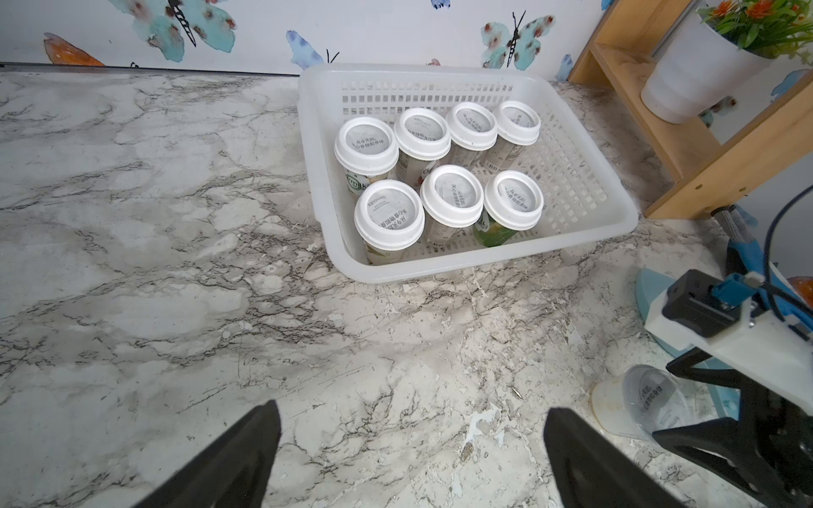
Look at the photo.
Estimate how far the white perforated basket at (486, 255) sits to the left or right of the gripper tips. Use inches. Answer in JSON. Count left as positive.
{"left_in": -2.7}
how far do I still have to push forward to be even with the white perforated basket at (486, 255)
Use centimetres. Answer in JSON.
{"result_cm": 16.4}
